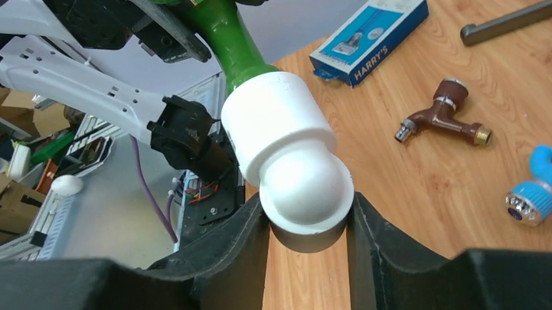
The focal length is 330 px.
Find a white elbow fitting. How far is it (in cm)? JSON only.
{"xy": [276, 125], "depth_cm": 11.9}
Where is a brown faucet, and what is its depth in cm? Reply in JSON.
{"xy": [433, 117], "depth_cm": 41.7}
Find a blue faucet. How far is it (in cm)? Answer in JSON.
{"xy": [530, 200], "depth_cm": 30.0}
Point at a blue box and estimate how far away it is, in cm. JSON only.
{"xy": [372, 33], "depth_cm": 55.9}
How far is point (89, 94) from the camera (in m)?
0.42
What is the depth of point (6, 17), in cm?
31.5
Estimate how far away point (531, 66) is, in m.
0.42
